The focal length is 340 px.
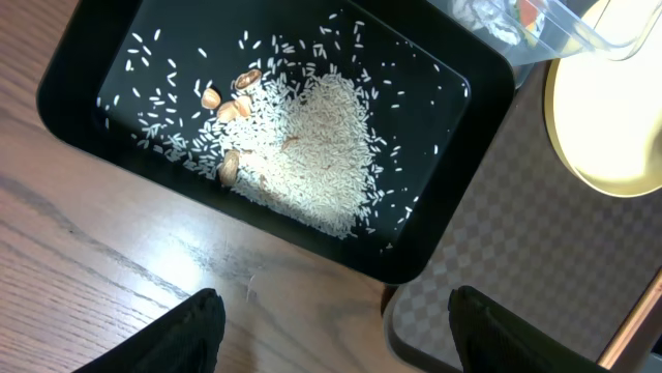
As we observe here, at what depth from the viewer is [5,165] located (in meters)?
0.222

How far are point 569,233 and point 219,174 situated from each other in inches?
13.01

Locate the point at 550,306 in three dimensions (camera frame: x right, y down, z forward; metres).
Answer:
(0.219, 0.120, 0.336)

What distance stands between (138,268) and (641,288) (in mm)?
495

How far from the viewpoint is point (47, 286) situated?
23.8 centimetres

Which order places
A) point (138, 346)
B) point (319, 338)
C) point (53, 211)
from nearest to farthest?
1. point (138, 346)
2. point (53, 211)
3. point (319, 338)

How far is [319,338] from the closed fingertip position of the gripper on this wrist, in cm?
22.0

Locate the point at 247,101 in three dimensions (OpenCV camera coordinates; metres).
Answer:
(-0.063, -0.063, 0.245)

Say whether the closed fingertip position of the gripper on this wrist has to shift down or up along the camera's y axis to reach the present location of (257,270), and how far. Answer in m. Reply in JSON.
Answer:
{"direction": "down", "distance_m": 0.034}

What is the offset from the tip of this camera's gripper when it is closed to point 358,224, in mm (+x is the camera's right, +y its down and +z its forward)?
(21, -3, 183)

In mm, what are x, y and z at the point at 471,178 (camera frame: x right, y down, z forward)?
(106, -6, 258)

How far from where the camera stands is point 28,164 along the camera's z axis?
8.85 inches

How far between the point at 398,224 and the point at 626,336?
0.985 feet

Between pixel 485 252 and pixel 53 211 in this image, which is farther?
pixel 485 252

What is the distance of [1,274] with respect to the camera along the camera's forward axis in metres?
0.231

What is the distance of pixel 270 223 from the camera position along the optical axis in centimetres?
24.5

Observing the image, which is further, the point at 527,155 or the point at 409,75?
the point at 527,155

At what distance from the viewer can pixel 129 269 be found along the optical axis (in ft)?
0.817

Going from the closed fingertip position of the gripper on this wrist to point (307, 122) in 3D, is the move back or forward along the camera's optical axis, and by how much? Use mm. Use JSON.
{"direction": "forward", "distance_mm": 161}

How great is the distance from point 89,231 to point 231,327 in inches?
5.05

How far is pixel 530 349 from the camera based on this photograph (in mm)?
60

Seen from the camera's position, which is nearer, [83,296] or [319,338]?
[83,296]

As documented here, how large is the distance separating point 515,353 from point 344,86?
0.225 m

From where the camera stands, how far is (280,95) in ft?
0.817

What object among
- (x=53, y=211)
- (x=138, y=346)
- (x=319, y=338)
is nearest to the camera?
(x=138, y=346)

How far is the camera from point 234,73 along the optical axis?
240 millimetres

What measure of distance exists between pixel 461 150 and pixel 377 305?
152 millimetres
